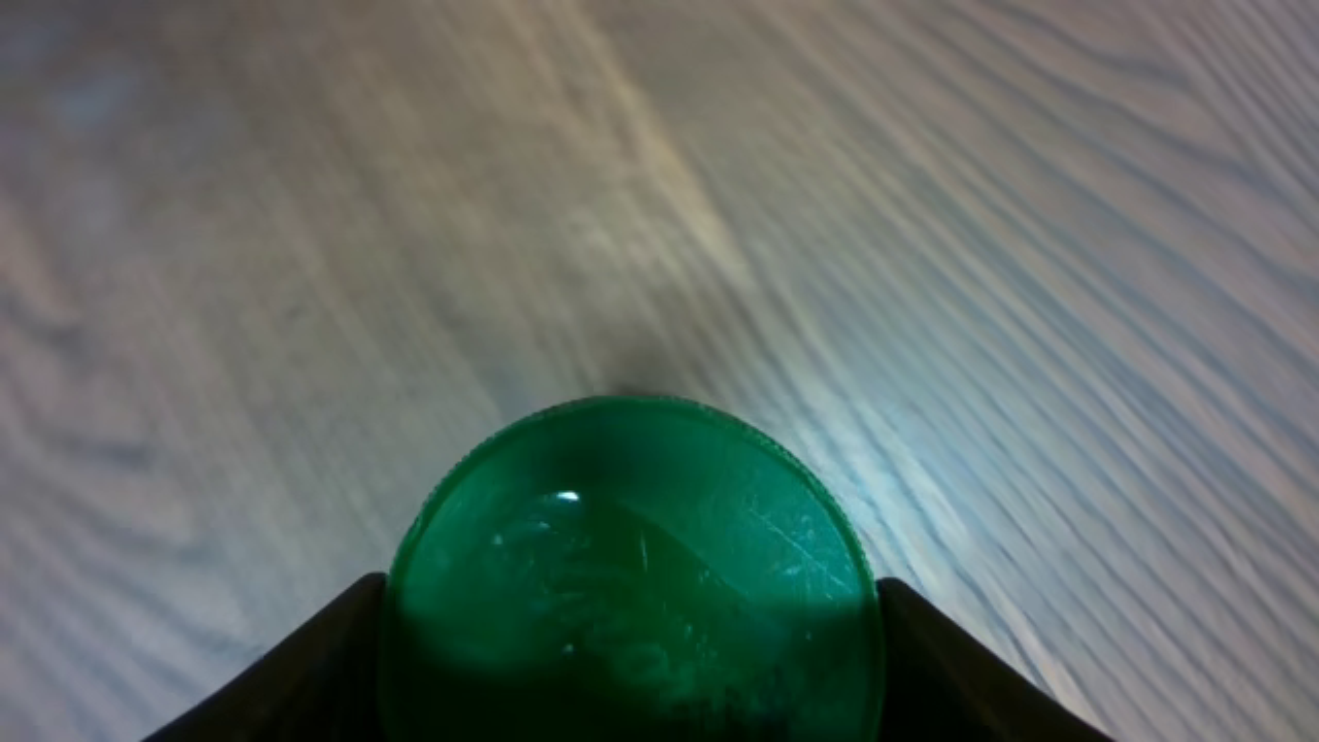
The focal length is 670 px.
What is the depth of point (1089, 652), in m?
0.163
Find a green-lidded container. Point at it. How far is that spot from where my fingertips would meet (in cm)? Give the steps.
Where the fingertips would meet: pixel (651, 614), depth ≈ 9.5 cm
Green-lidded container: pixel (633, 600), depth ≈ 8.1 cm
Forward = object depth - fingertip depth = 8.1 - 9.5 = -1.4 cm
Right of the fingertips ≈ -0.2 cm
Down from the fingertips ≈ -0.7 cm
Straight-line distance = sqrt(forward^2 + right^2 + down^2) = sqrt((-1.4)^2 + (-0.2)^2 + (-0.7)^2) = 1.6 cm
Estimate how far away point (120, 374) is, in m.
0.179
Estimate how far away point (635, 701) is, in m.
0.080
